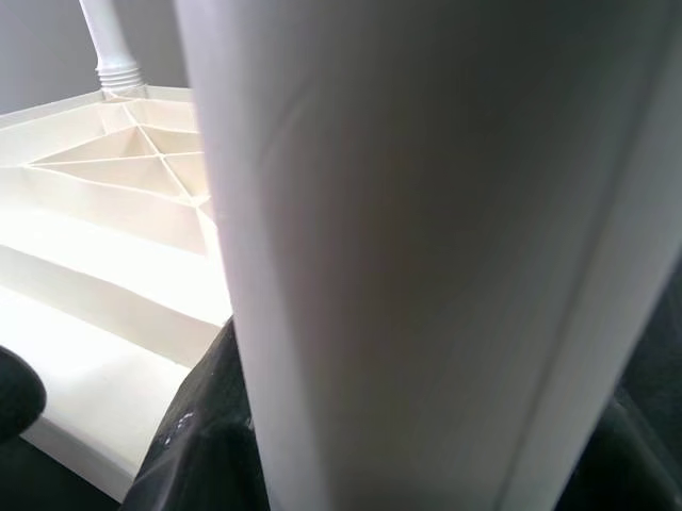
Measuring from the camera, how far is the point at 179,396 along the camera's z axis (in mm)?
70

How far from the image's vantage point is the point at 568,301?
51 mm

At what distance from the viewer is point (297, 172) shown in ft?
0.152

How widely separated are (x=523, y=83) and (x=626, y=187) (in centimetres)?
1.8

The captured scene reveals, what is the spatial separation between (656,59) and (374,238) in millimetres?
32

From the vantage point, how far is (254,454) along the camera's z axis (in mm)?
61

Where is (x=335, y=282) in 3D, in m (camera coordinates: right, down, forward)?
(-0.001, 0.004, 0.050)

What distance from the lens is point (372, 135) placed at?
0.042m

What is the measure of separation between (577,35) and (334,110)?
0.90 inches

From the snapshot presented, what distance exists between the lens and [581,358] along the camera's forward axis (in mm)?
57

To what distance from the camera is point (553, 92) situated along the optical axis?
0.040 metres

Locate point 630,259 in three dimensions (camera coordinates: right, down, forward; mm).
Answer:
(35, 1, 51)

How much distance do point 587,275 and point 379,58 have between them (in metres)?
0.035

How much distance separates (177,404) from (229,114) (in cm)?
4.6

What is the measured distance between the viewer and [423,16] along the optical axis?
0.122 ft

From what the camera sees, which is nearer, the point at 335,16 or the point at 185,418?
the point at 335,16

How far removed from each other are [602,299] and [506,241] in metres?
0.018

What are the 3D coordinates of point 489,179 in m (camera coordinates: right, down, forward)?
(0.015, -0.007, 0.043)

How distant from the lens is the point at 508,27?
3.7 centimetres
